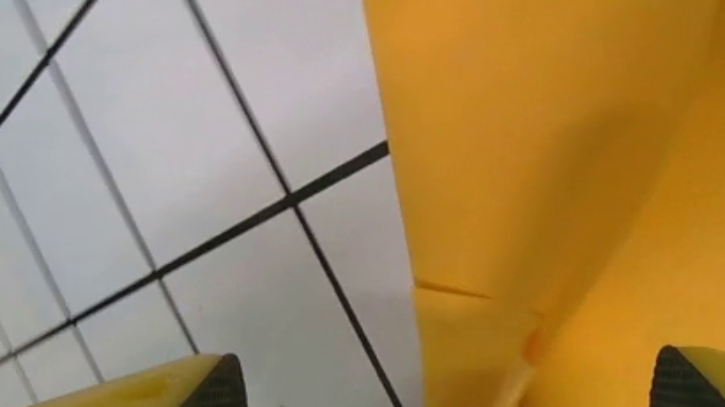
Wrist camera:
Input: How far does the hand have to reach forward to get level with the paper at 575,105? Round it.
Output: 7 centimetres.
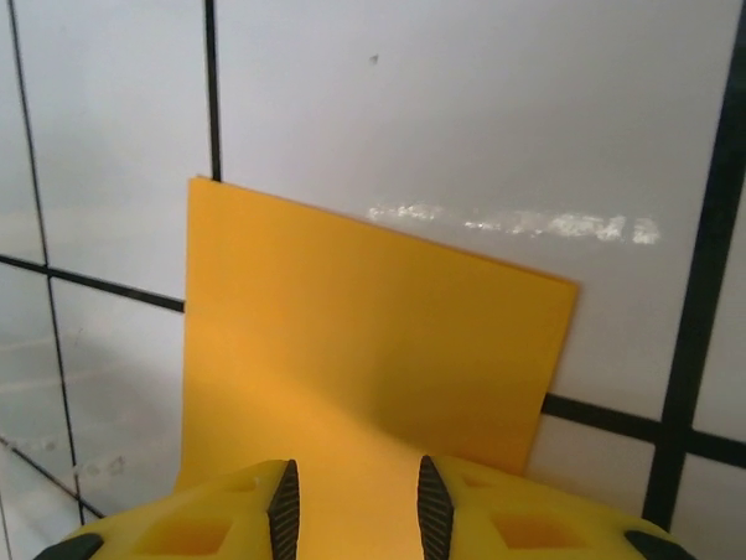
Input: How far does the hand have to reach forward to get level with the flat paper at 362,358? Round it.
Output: 2 centimetres.
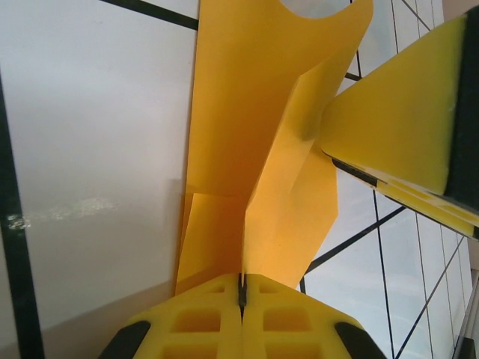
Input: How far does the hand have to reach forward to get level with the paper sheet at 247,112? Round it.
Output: 4 centimetres.
